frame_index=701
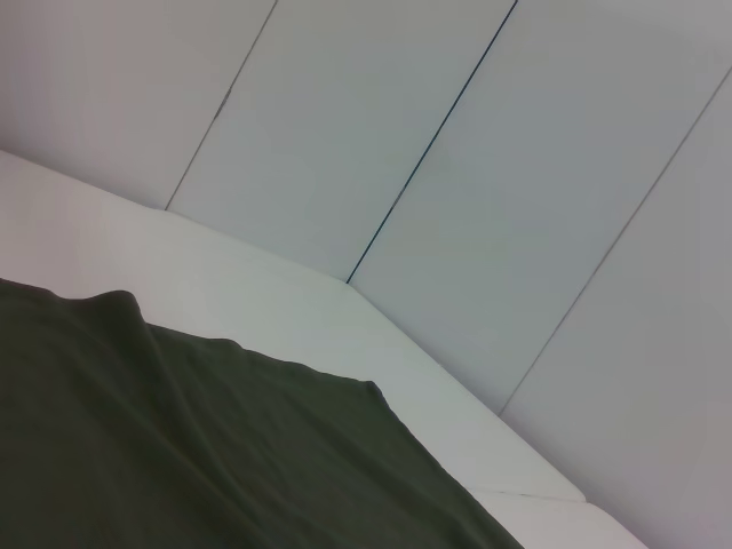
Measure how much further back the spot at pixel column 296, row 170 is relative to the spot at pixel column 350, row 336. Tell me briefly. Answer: Around 165 mm deeper.
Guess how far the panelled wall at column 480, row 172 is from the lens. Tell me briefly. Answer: Somewhere near 1159 mm.
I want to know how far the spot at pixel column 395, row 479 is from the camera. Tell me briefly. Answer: It's 581 mm away.
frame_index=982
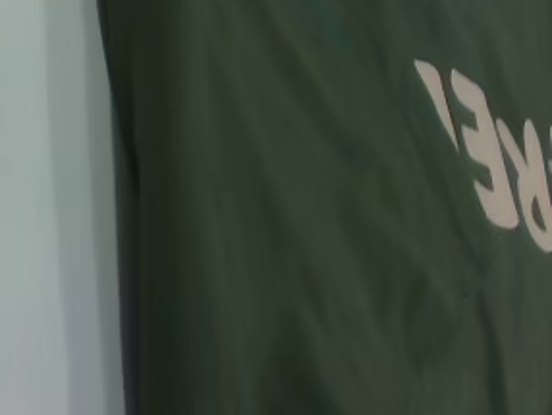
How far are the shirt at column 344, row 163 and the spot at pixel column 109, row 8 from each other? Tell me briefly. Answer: The distance is about 86 mm.
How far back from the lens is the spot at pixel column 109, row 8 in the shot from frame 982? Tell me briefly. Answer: The depth is 242 mm.
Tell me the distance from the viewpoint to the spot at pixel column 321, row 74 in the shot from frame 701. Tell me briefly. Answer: That's 1057 mm.
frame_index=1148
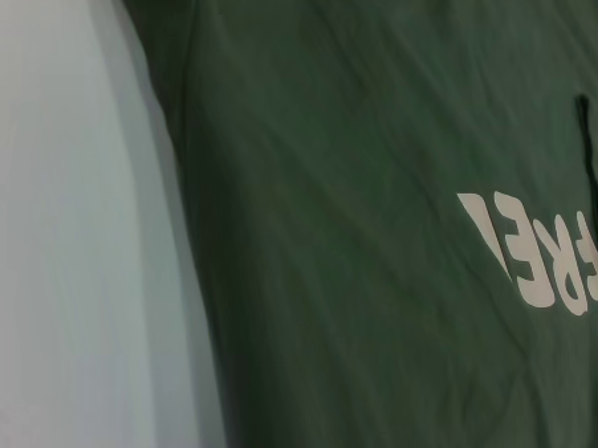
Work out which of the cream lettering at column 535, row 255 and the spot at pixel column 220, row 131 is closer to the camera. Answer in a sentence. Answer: The spot at pixel column 220, row 131 is nearer the lens.
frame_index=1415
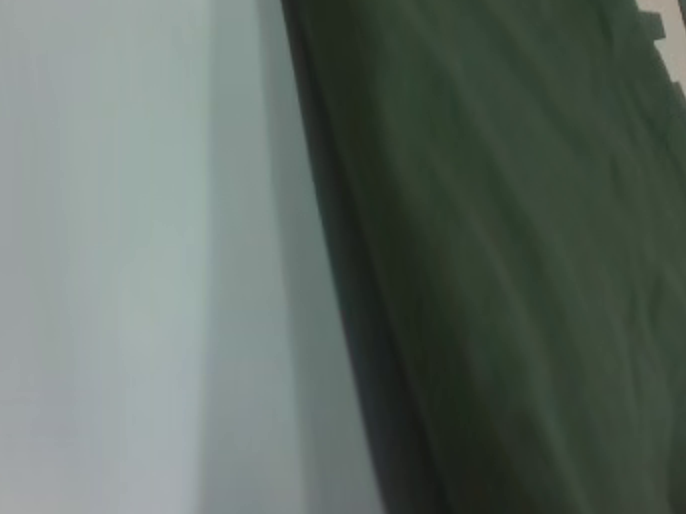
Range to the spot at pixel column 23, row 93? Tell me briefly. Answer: It's roughly 167 mm from the lens.
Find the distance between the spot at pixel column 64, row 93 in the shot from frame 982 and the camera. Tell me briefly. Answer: It's about 225 mm away.
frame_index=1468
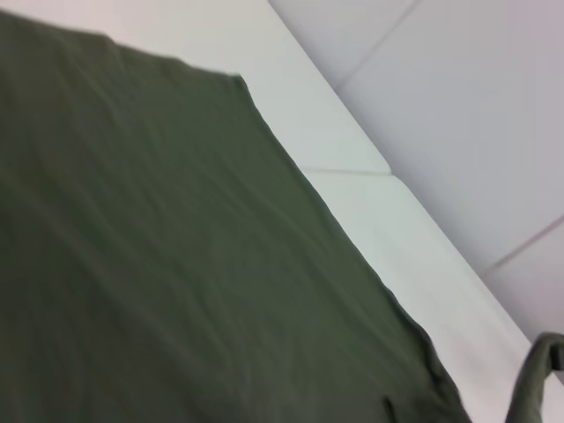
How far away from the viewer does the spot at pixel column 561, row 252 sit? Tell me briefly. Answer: It's roughly 771 mm from the lens.
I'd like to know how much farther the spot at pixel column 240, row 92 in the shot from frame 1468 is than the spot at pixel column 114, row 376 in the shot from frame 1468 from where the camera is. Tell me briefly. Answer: Depth difference is 345 mm.
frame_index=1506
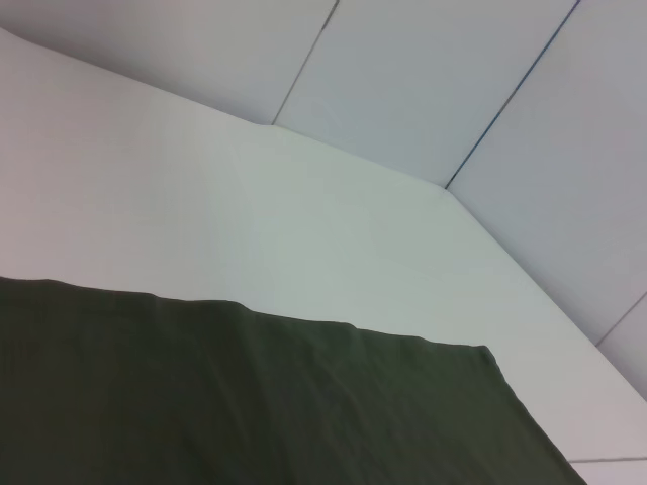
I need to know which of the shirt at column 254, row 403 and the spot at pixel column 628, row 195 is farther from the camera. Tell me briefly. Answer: the spot at pixel column 628, row 195
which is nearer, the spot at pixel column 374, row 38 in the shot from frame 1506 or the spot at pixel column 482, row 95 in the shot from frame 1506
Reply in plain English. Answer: The spot at pixel column 374, row 38 in the shot from frame 1506.
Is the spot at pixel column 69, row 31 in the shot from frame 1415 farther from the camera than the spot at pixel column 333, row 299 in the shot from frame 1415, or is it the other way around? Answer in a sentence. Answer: The spot at pixel column 333, row 299 in the shot from frame 1415 lies farther out.
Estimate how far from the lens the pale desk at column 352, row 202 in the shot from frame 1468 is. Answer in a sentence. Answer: The camera is 663 mm from the pale desk at column 352, row 202 in the shot from frame 1468.
